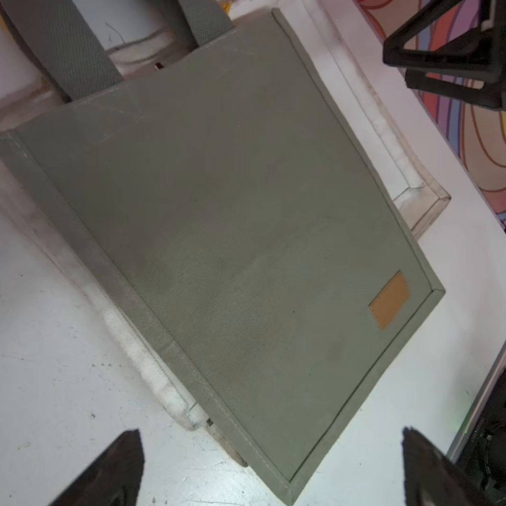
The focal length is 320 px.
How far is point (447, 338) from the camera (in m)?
0.385
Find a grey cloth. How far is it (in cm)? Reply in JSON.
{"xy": [204, 181], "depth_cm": 24.7}
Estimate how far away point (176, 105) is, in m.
0.237
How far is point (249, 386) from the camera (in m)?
0.244
